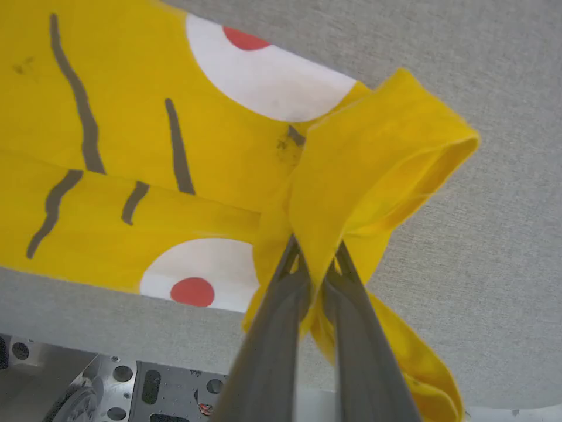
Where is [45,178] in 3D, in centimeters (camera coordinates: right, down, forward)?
(-11.8, -1.6, 15.0)

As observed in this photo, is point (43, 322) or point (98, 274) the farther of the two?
point (43, 322)

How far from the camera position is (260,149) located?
0.483 ft

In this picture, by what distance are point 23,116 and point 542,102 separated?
272 mm

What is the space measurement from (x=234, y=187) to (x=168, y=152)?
0.04 meters

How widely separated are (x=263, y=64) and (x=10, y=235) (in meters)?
0.16

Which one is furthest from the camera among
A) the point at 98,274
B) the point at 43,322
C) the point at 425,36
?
the point at 43,322

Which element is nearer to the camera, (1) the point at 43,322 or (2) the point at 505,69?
(2) the point at 505,69

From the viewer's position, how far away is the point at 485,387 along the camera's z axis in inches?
7.80

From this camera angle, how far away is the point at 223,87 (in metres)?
0.14

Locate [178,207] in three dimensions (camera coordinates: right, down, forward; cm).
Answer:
(-5.3, -0.2, 15.4)

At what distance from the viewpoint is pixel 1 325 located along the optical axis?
19.0 centimetres

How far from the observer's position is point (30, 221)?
6.12 inches

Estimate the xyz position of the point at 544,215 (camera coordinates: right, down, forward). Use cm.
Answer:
(16.5, 0.3, 16.4)

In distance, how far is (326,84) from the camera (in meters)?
0.14

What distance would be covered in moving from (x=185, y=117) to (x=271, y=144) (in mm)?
43

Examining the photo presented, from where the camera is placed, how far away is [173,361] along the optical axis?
186 millimetres

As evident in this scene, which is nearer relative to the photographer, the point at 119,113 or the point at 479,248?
the point at 119,113

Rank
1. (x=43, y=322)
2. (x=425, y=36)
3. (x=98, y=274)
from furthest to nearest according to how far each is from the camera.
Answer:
1. (x=43, y=322)
2. (x=98, y=274)
3. (x=425, y=36)

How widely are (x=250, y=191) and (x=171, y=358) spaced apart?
120 millimetres

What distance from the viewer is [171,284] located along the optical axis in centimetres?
16.3

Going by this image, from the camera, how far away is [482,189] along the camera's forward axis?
0.518ft

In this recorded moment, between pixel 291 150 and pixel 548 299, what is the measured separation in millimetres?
204
